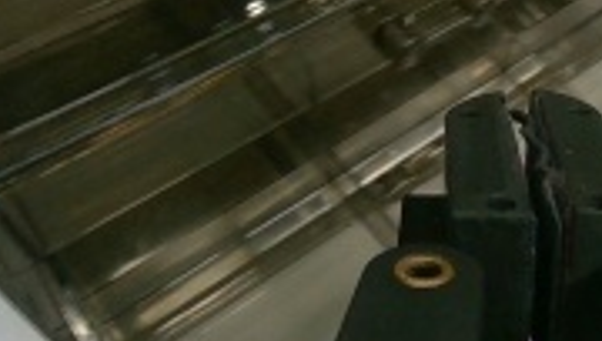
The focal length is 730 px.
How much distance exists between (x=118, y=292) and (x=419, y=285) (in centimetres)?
16.6

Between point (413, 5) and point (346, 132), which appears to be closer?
point (413, 5)

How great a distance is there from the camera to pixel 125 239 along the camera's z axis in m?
0.21

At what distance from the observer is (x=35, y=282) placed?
18.0 centimetres

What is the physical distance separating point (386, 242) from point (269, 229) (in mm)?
40

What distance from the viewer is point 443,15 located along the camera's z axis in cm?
18.7

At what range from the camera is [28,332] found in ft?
0.81

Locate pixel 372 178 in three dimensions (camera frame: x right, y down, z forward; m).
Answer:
(0.024, 0.003, 0.237)

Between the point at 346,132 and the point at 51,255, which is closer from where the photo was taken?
the point at 51,255

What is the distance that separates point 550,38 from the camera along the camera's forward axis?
24.4 cm

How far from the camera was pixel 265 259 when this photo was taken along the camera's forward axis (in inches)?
9.67

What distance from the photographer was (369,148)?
0.22 metres

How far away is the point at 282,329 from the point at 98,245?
65 mm

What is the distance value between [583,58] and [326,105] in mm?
132

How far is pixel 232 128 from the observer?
183 millimetres

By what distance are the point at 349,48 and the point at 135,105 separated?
0.06 m

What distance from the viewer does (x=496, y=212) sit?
78mm

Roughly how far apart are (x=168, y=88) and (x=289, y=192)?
71 millimetres

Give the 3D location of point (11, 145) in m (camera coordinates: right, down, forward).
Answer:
(-0.055, -0.005, 0.156)

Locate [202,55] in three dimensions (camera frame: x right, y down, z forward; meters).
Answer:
(-0.021, -0.025, 0.165)
